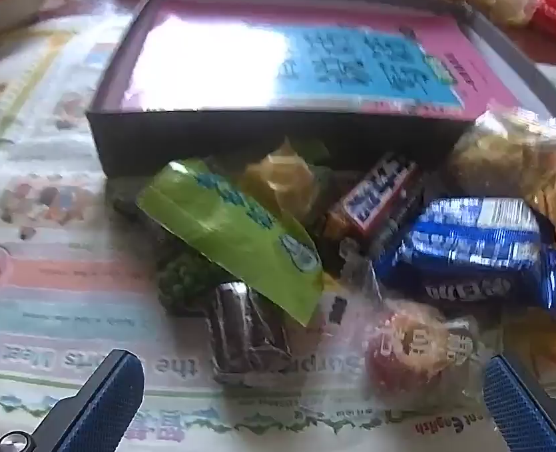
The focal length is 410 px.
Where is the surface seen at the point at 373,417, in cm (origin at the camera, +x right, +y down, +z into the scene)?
(3.3, 6.7, 13.1)

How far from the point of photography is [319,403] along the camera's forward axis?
5.29 inches

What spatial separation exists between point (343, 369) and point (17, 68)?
0.327 meters

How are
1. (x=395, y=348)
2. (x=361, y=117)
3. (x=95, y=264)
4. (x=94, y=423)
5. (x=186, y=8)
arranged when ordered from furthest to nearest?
(x=186, y=8) > (x=361, y=117) > (x=95, y=264) > (x=395, y=348) > (x=94, y=423)

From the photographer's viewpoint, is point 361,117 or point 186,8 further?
point 186,8

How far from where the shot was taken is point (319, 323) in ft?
0.513

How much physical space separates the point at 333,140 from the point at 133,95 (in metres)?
0.128

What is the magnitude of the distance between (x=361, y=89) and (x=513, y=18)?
37.0 centimetres

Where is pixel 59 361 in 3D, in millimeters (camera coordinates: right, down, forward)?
(-85, 51, 136)

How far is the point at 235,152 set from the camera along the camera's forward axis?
0.189 m

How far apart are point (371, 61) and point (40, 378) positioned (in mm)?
285

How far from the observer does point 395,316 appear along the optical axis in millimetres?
129

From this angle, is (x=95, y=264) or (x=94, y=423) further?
(x=95, y=264)

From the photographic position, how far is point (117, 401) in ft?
0.309

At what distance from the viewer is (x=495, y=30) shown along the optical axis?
306 mm

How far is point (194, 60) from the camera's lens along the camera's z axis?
266 mm

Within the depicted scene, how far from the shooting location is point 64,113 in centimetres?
23.7

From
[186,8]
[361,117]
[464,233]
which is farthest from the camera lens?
[186,8]

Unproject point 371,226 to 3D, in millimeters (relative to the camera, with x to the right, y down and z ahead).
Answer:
(39, 0, 169)

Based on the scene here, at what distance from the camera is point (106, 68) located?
0.202m

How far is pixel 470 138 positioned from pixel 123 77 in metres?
0.200

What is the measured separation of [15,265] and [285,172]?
0.428 ft

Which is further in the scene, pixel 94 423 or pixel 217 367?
pixel 217 367
